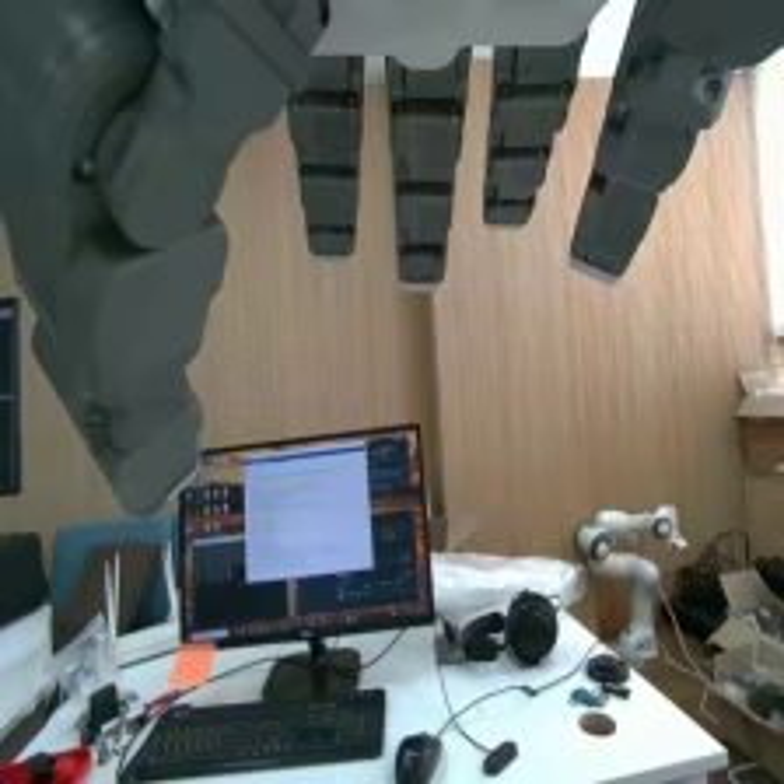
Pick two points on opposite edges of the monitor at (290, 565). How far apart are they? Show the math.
True size ≈ 52.4 cm
Endpoints: (182, 573), (427, 557)
Apparent size = √((427 - 182)² + (573 - 557)²) = 246 px
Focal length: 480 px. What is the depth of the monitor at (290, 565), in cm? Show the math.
Distance = focal length · true size / apparent size = 480 · 52.4 / 246 = 102.2 cm
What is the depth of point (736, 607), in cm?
221.1
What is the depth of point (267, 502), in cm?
104.0
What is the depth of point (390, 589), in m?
1.004
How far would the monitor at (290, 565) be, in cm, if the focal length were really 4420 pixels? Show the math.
Distance = focal length · true size / apparent size = 4420 · 52.4 / 246 = 941.5 cm
